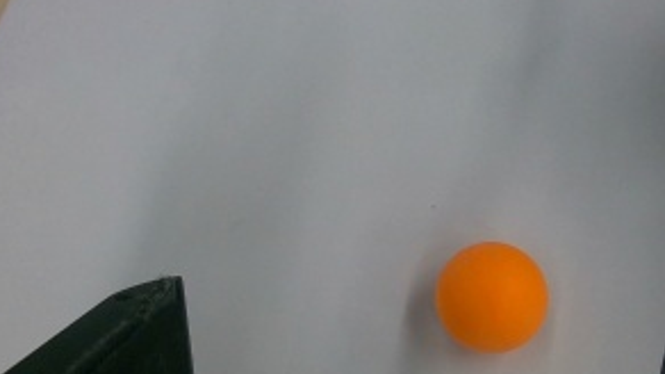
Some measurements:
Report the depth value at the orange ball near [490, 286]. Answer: approx. 161mm
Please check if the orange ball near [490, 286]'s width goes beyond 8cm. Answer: nope
